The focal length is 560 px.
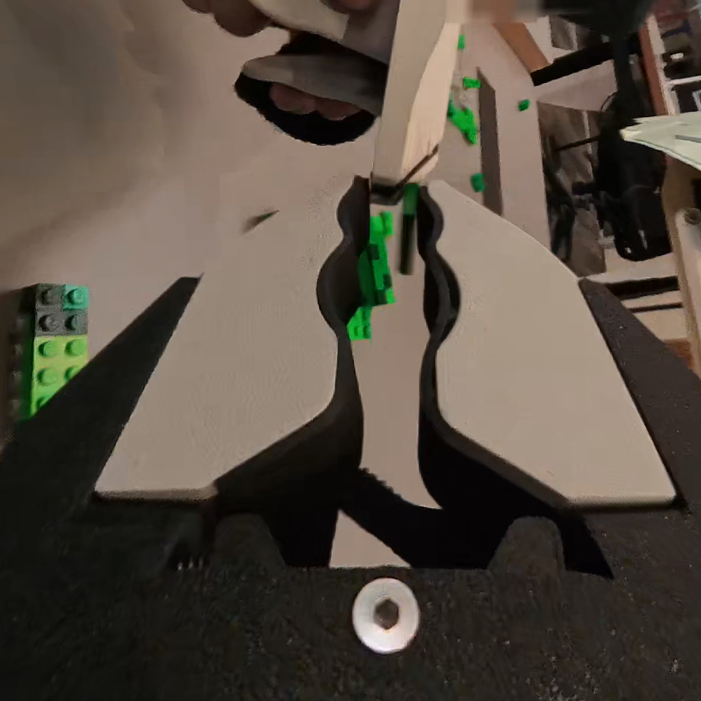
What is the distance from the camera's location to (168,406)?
3.06 inches

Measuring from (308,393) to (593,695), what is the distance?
0.141 feet

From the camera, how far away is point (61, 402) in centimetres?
7.9

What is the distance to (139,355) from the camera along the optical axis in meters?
0.08

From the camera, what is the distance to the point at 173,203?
0.23m

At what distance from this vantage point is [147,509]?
6.9 cm

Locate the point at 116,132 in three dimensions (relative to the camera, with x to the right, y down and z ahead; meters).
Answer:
(-0.091, -0.088, 0.214)

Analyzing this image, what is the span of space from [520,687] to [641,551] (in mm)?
20

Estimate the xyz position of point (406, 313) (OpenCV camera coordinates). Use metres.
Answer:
(0.037, -0.030, 0.373)

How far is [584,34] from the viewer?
13.172 ft

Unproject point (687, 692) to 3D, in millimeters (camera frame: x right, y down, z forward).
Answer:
(27, 26, 50)

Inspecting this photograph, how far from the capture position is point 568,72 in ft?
7.12

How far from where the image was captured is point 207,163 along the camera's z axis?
24.8 cm

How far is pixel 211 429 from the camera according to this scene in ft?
0.24
